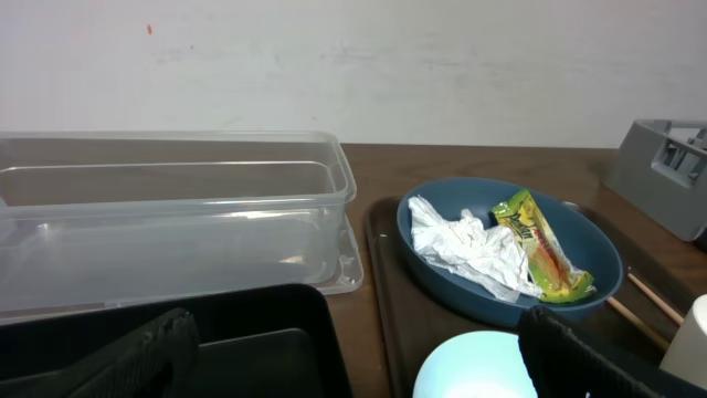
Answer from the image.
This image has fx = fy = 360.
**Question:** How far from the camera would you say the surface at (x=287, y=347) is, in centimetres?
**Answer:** About 27.4 centimetres.

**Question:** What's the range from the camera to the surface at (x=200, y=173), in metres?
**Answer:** About 0.379 metres.

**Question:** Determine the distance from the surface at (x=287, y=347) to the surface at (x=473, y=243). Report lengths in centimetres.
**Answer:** About 20.1 centimetres.

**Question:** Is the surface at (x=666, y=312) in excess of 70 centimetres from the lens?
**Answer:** No.

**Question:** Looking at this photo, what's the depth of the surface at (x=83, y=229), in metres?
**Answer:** About 0.256 metres.

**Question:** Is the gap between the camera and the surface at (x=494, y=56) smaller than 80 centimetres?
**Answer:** Yes.

